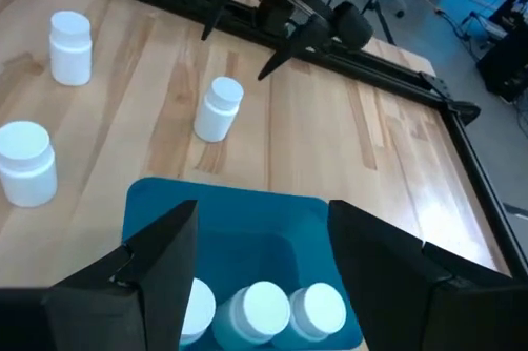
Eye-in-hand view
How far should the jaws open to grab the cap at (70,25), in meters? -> 0.04m
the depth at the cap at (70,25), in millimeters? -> 339mm
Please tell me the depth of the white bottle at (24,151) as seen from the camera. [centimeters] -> 24cm
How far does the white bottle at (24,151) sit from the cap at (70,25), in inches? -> 6in
